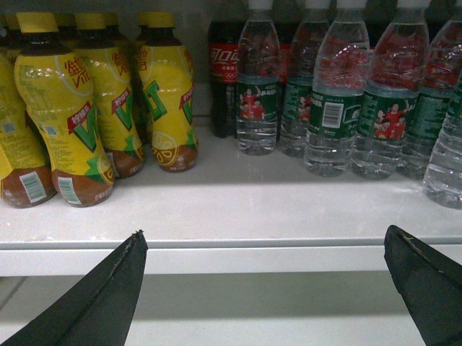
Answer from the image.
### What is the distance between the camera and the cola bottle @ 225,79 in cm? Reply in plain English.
The camera is 46.3 cm from the cola bottle @ 225,79.

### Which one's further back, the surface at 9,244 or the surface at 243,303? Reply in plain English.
It would be the surface at 243,303.

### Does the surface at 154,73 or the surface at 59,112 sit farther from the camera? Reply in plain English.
The more distant is the surface at 154,73.

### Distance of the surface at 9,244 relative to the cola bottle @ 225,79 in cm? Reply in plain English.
35.5 cm or so.

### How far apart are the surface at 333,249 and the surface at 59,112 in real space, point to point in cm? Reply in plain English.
It comes to 30.8 cm.

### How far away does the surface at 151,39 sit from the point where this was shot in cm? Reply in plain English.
I'd say 34.3 cm.

